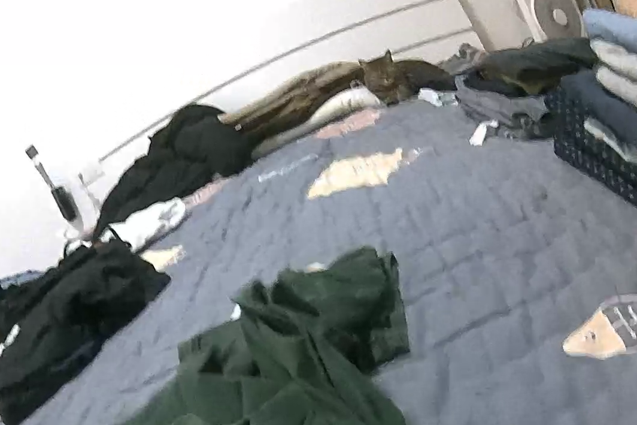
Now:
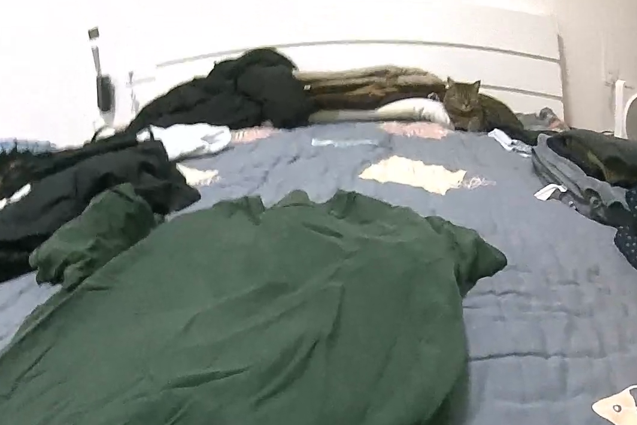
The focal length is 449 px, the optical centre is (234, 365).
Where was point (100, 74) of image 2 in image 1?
[54, 187]
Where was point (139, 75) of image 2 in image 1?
[89, 175]
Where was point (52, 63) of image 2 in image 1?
[6, 193]
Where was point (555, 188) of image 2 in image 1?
[487, 126]
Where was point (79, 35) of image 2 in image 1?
[19, 158]
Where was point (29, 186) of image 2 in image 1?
[17, 326]
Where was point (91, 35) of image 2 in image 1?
[30, 154]
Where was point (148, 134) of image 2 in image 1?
[111, 233]
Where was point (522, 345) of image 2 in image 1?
[481, 311]
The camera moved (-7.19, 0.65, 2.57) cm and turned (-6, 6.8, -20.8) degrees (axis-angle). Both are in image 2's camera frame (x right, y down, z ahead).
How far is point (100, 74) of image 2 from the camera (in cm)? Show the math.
In image 1: (54, 187)
Lens distortion: too large to triangulate
Estimated depth ≈ 173.5 cm
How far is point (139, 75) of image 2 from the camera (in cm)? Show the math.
In image 1: (89, 175)
Lens distortion: too large to triangulate
Estimated depth ≈ 169.7 cm
